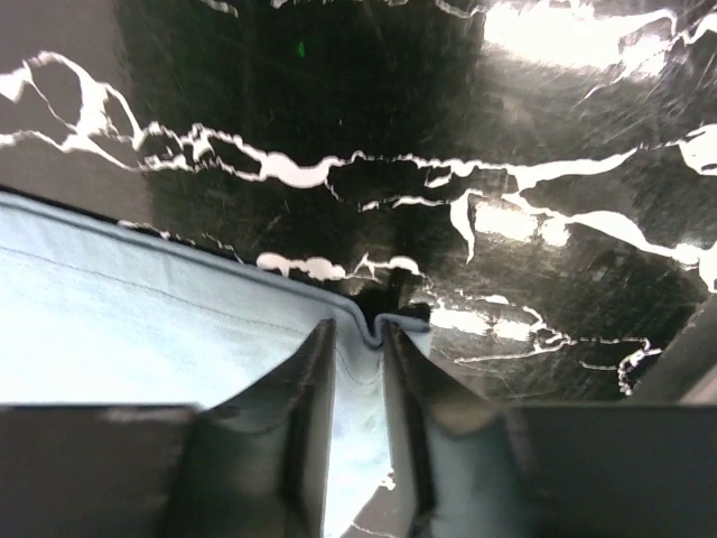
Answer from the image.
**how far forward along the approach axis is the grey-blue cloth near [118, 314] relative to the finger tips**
10 millimeters

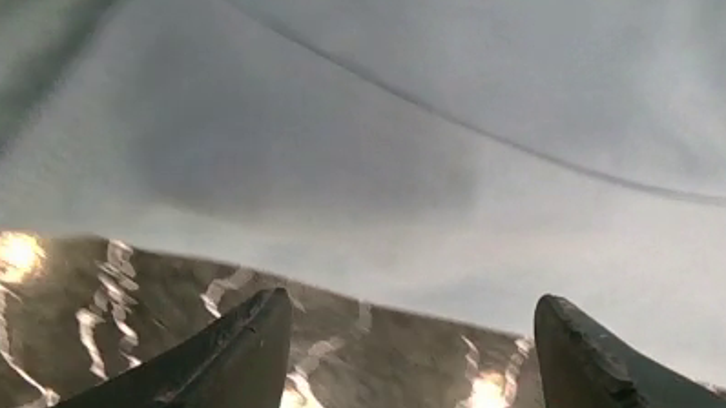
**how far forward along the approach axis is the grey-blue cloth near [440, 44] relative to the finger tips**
71 millimeters

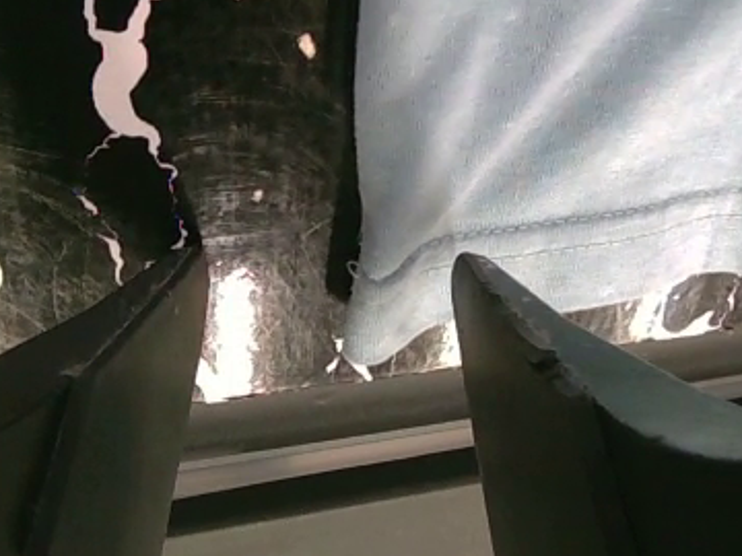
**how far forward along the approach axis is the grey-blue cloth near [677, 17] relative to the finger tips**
39 millimeters

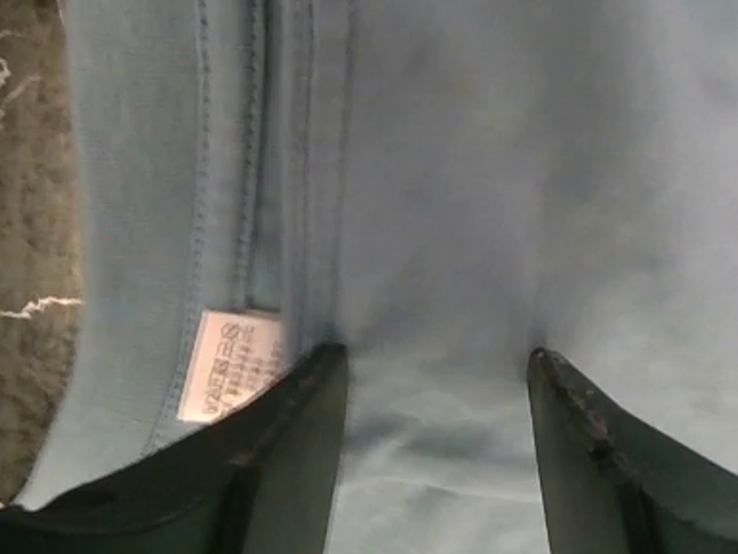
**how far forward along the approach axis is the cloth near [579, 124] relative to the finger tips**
21 millimeters

